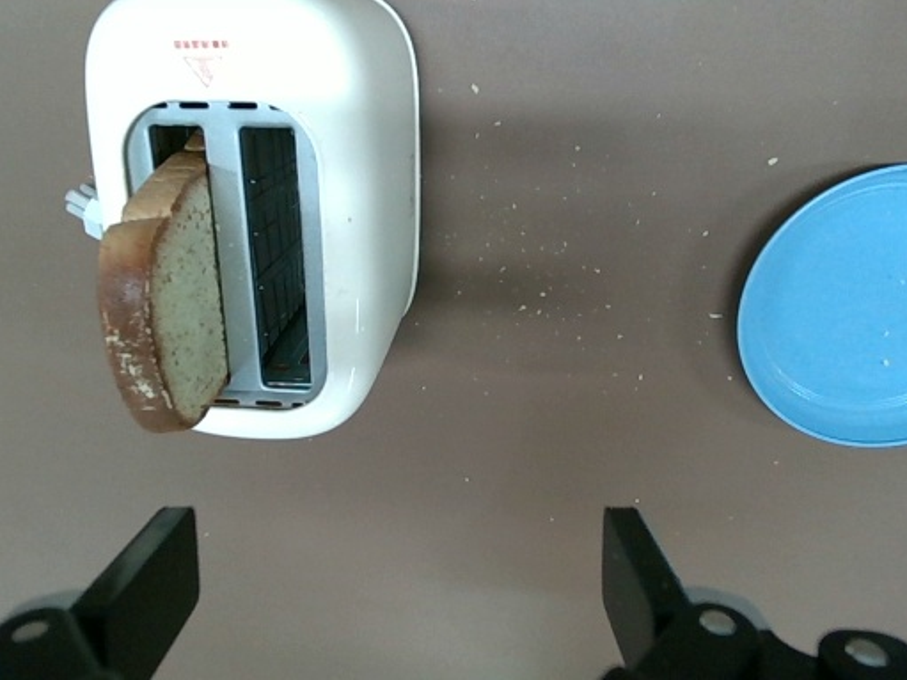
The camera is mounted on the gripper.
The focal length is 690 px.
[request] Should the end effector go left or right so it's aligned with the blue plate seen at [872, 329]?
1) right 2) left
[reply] 1
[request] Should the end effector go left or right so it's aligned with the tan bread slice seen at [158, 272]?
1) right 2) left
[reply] 2
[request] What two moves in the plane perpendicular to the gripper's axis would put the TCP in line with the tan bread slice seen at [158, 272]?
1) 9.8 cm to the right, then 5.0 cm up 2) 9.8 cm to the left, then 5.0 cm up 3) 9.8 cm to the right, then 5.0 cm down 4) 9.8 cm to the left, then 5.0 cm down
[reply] 2
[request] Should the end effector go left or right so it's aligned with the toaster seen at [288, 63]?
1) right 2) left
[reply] 2
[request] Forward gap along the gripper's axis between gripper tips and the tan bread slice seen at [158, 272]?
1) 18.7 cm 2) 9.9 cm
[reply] 2
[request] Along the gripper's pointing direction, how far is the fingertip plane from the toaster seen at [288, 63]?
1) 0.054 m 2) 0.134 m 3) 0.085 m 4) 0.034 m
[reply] 2
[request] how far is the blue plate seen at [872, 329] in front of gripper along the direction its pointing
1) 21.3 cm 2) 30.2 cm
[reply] 2
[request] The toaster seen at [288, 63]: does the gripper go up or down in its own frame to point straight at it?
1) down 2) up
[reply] 2
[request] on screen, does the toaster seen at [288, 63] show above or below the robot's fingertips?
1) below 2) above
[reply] 2
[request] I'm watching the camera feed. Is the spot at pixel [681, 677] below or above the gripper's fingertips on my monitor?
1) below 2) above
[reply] 1
